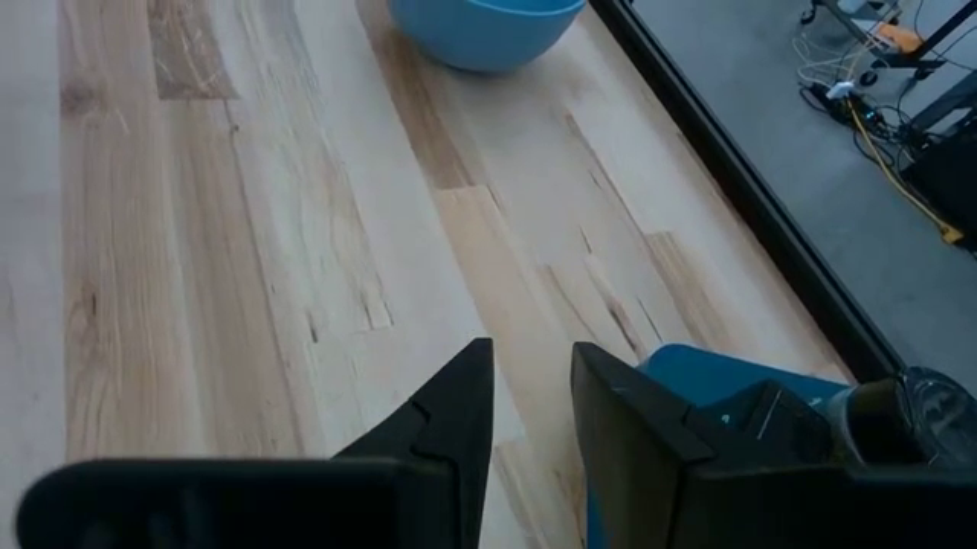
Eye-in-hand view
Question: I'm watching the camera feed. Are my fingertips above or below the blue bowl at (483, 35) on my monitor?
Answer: Below.

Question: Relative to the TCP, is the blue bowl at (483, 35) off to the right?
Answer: Nope.

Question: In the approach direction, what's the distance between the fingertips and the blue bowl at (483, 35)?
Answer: Roughly 24.4 cm.

